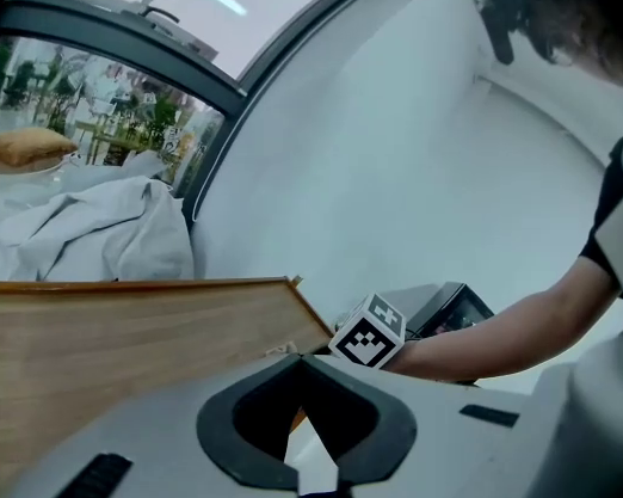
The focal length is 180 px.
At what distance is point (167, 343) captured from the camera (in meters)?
0.179

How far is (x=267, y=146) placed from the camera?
0.461 metres

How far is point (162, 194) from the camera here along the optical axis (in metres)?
0.371

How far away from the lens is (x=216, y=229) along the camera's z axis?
0.521m

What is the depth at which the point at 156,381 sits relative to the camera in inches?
5.24

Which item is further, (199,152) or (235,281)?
(199,152)

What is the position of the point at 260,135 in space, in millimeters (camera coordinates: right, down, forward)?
(-139, -330, 469)

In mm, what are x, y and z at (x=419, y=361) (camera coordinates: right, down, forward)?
(145, 142, 193)

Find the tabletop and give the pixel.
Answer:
[112,336]

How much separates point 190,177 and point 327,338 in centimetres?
76.6

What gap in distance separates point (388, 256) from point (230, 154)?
41.36 inches

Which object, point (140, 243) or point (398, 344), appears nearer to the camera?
point (398, 344)

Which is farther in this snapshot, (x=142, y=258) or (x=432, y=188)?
(x=432, y=188)

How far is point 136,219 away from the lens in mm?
361

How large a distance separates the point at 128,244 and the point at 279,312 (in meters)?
0.406

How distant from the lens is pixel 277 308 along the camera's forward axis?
0.398 metres

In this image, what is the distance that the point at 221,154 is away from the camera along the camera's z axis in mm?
529

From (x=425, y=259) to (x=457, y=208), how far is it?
0.396 meters
